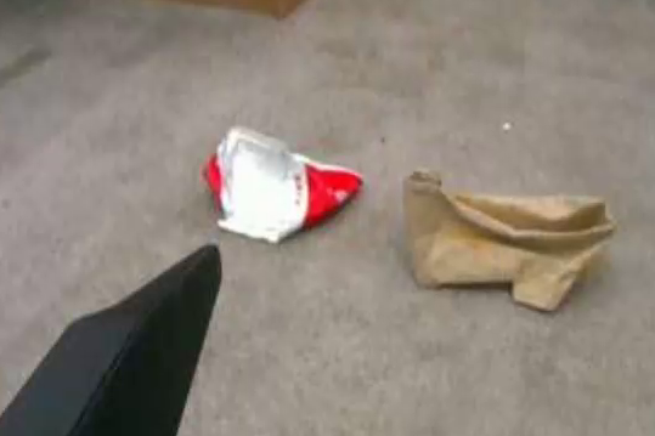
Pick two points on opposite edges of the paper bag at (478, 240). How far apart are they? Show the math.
Actual span ≈ 17.0 cm
Opposite edges: (404, 229), (598, 258)
Apparent span = sqrt((598 - 404)^2 + (258 - 229)^2) = 196 px
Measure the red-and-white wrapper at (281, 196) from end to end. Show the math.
Actual span ≈ 13.5 cm
Opposite edges: (207, 166), (331, 217)
Apparent span = sqrt((331 - 207)^2 + (217 - 166)^2) = 134 px
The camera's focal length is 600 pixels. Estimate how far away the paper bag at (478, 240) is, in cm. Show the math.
Distance = focal length * actual span / apparent span = 600 * 17.0 / 196 = 52.0 cm
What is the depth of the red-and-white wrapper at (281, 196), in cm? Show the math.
Distance = focal length * actual span / apparent span = 600 * 13.5 / 134 = 60.4 cm
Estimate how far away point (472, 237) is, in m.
0.54
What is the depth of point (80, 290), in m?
0.53
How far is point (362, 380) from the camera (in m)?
0.46
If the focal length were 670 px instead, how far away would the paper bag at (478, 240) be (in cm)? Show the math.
Distance = focal length * actual span / apparent span = 670 * 17.0 / 196 = 58.1 cm
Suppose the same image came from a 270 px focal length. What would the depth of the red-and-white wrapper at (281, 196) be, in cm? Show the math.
Distance = focal length * actual span / apparent span = 270 * 13.5 / 134 = 27.2 cm
